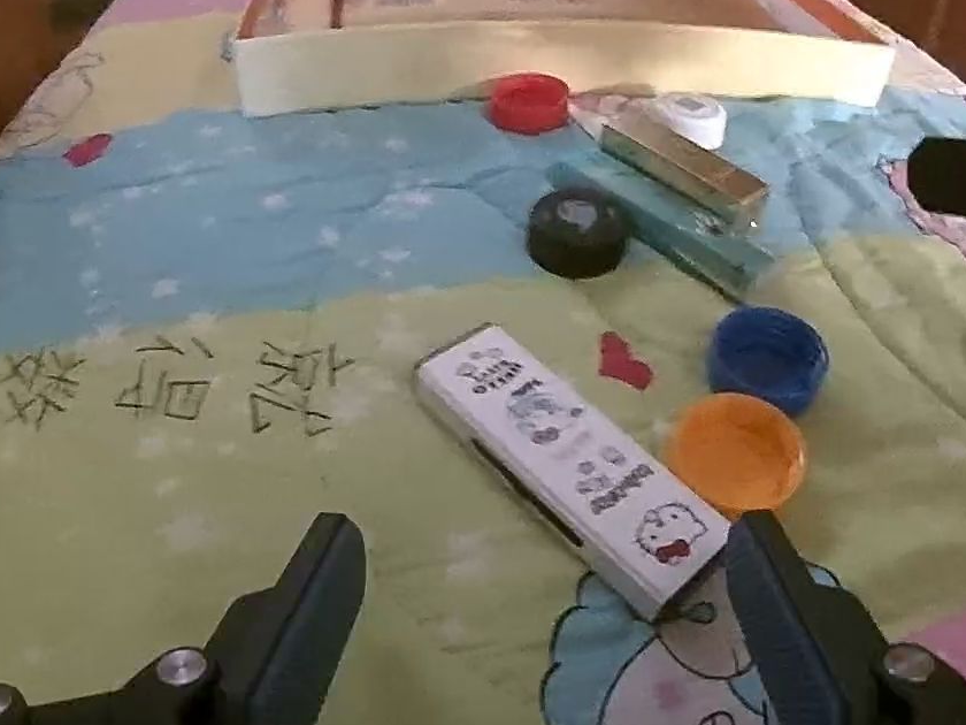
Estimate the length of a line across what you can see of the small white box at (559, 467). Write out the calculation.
Real size ≈ 2.5 cm
Edges: (528, 500), (607, 418)
Size in pixels = sqrt((607 - 528)^2 + (500 - 418)^2) = 114 px
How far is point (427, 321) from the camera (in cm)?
18.2
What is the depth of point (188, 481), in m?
0.139
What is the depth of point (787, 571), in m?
0.094
